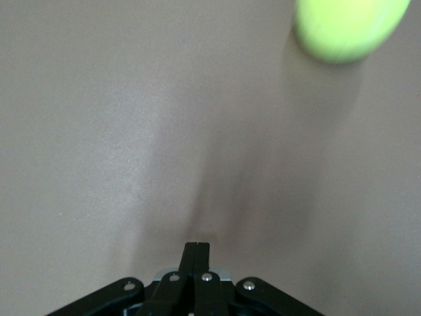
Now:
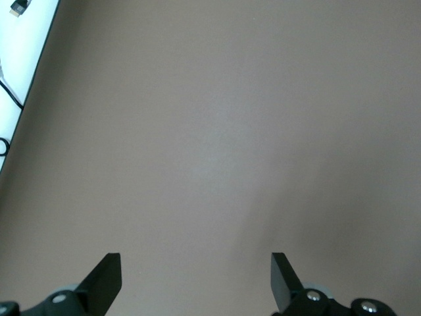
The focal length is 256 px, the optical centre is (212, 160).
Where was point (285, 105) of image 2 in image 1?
[208, 145]
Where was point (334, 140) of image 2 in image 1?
[318, 212]
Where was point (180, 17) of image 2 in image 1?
out of view
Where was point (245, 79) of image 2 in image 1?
[108, 92]
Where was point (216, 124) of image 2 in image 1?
[49, 206]
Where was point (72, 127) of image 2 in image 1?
out of view
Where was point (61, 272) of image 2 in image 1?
out of view
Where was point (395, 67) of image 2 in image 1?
[407, 57]
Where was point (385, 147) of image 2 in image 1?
[410, 213]
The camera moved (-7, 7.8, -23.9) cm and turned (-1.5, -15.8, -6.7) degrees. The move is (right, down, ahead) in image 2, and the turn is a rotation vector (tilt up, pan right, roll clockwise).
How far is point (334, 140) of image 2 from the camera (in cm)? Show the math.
Same point in image 1: (318, 212)
Lens distortion: small
Corrected for the turn = (318, 212) rotated by (1.5, 15.8, 6.7) degrees = (405, 232)
Shift in y = 232 - 140 = 92 px
Pixels from centre = 232 - 160 = 72 px
Depth = (focal length * move down - pixels from centre * move ahead) / shift = (256 * 7.8 - 72 * (-23.9)) / 92 = (1996.8 - (-1720.8)) / 92 = 3717.6 / 92 = 40.4 cm
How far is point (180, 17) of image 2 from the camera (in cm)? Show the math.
Same point in image 1: out of view, so can't triangulate
Depth by eye ≈ 44.5 cm
